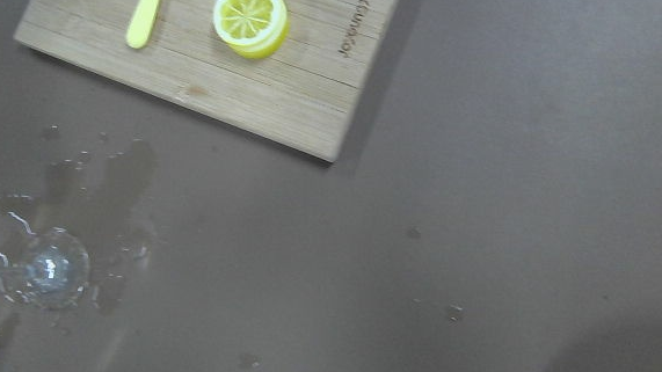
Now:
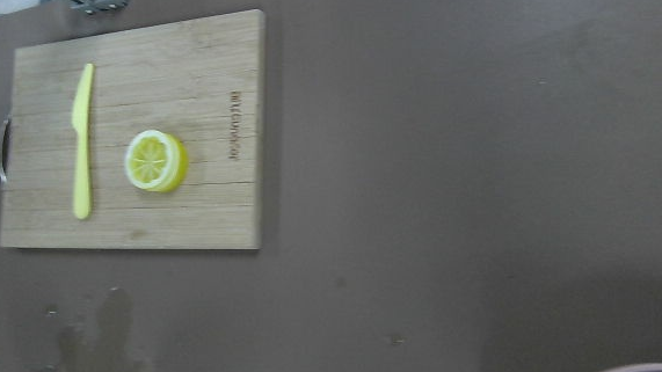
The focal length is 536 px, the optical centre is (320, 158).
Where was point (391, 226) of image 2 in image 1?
[490, 193]
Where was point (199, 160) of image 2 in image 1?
[301, 40]
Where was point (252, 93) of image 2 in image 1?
out of view
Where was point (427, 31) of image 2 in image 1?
[609, 7]
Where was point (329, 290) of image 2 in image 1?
[395, 233]
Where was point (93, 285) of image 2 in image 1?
[114, 127]
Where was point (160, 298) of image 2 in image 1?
[193, 171]
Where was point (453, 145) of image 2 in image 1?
[592, 136]
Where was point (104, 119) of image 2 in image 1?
out of view
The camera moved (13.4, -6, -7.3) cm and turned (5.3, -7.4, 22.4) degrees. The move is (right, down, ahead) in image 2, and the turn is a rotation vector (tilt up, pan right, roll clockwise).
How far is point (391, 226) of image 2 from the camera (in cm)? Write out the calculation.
Same point in image 1: (490, 193)
Lens distortion: small
Corrected for the turn = (490, 193) rotated by (-5.3, 7.4, -22.4) degrees = (580, 160)
Shift in x = 580 - 391 = 189 px
Pixels from centre = 580 - 320 = 260 px
Depth = (focal length * move right - pixels from centre * move ahead) / shift = (536 * 13.4 - 260 * (-7.3)) / 189 = (7182.4 - (-1898)) / 189 = 9080.4 / 189 = 48.0 cm
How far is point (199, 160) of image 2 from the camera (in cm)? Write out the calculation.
Same point in image 1: (301, 40)
Lens distortion: small
Corrected for the turn = (301, 40) rotated by (-5.3, 7.4, -22.4) degrees = (335, 93)
Shift in x = 335 - 199 = 136 px
Pixels from centre = 335 - 320 = 15 px
Depth = (focal length * move right - pixels from centre * move ahead) / shift = (536 * 13.4 - 15 * (-7.3)) / 136 = (7182.4 - (-109.5)) / 136 = 7291.9 / 136 = 53.6 cm
